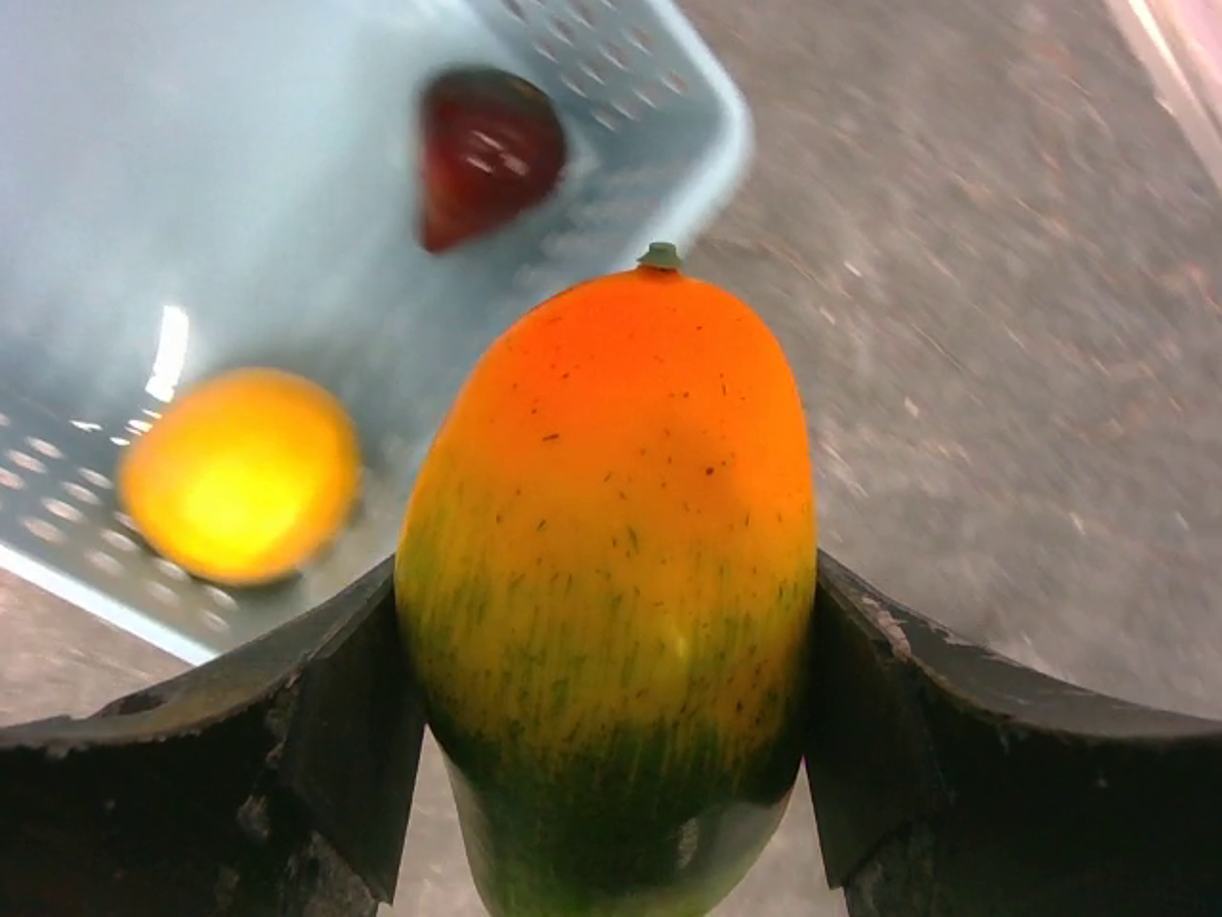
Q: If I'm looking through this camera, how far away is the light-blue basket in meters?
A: 0.228m
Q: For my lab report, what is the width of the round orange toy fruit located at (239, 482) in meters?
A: 0.059m
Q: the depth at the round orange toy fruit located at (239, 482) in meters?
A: 0.194m
